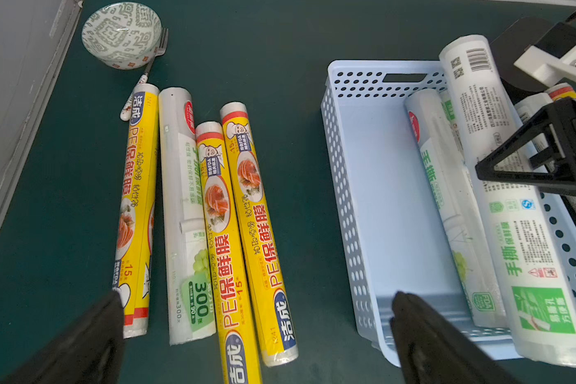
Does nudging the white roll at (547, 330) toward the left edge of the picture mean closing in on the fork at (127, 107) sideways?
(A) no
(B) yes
B
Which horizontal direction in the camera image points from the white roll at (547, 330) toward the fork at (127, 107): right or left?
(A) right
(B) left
B
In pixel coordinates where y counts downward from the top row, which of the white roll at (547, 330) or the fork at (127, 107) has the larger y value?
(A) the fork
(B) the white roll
B
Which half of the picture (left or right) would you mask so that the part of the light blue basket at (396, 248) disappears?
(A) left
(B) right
B
